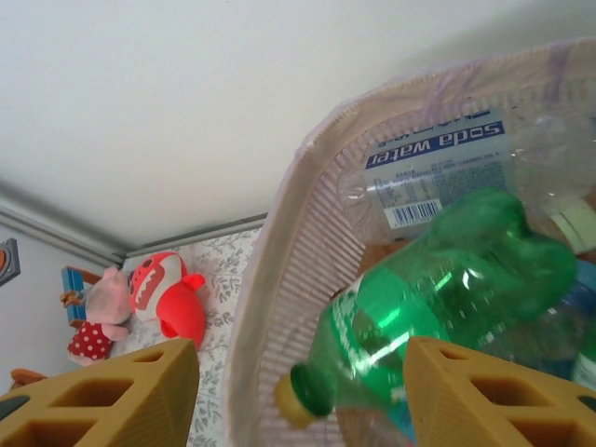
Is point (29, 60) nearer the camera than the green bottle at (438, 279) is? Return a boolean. False
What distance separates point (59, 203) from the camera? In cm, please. I'd say 82.7 centimetres.
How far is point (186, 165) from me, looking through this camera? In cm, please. 63.3 centimetres, roughly.
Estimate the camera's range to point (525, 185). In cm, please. The camera is 18.9 centimetres from point (525, 185).
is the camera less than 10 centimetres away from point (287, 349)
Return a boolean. False
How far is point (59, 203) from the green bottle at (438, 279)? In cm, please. It comes to 90.5 centimetres.
